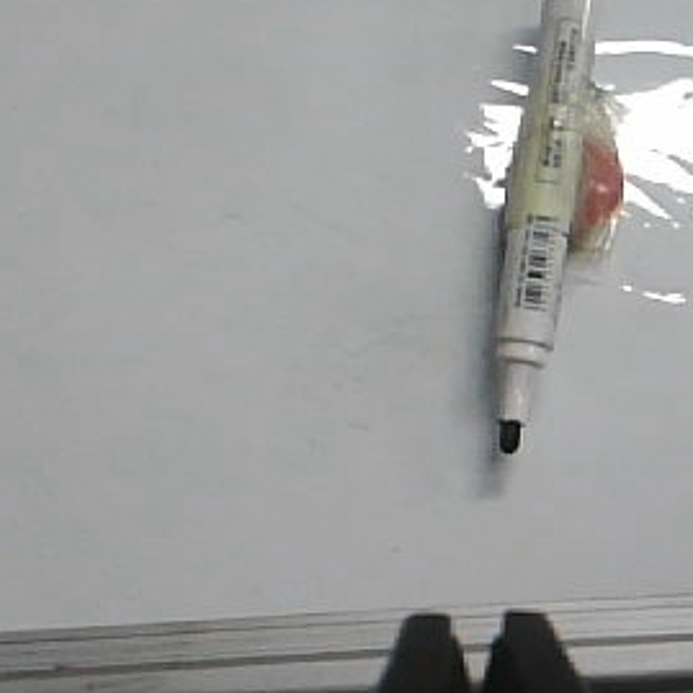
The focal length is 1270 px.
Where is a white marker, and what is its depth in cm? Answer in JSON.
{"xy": [542, 181], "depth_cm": 30.9}
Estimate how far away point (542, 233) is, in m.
0.306
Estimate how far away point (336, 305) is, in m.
0.322
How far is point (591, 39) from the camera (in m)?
0.322
